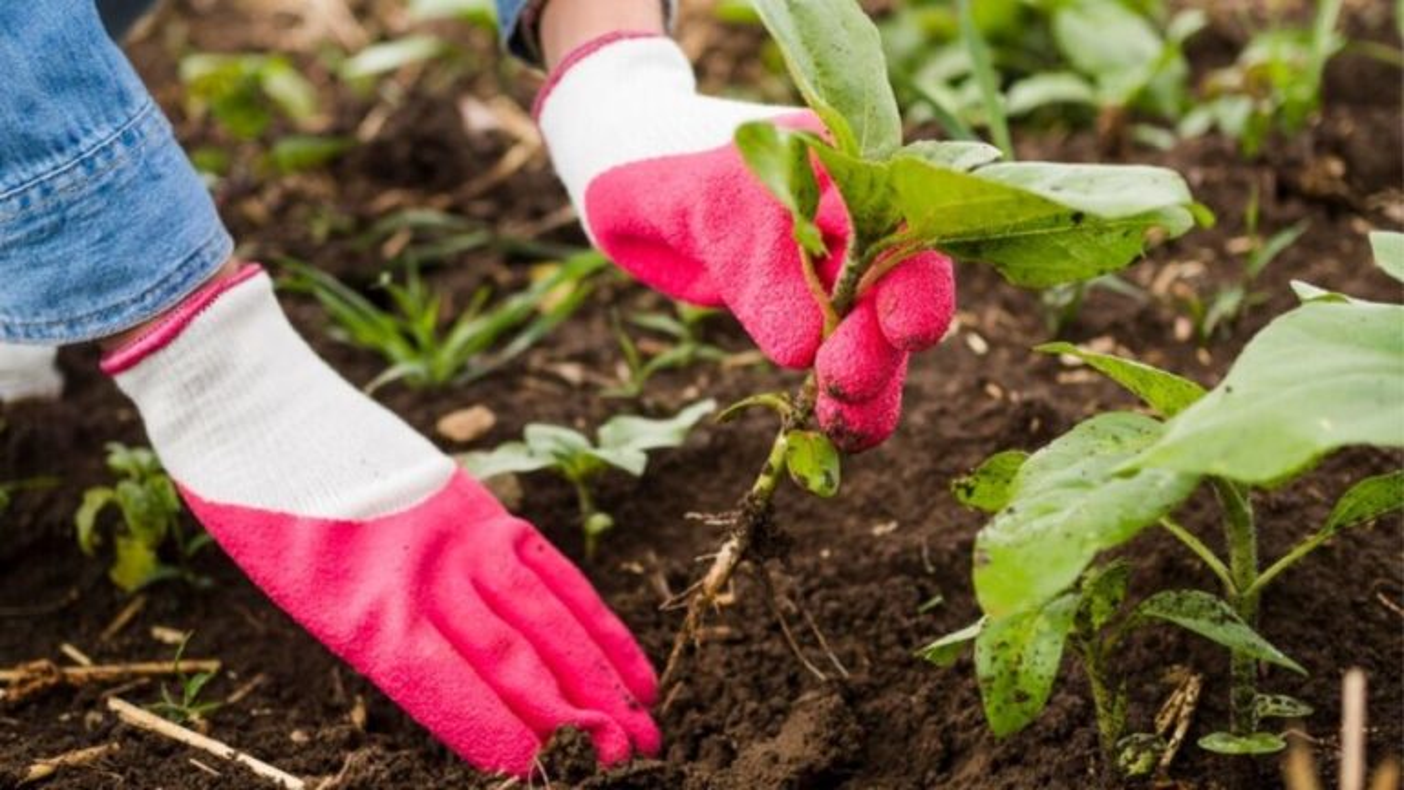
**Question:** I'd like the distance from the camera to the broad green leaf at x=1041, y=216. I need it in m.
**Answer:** About 0.712 metres.

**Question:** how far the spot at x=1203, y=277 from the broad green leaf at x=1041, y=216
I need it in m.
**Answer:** About 0.367 metres.

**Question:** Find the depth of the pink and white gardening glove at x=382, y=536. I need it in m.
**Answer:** About 0.876 metres.

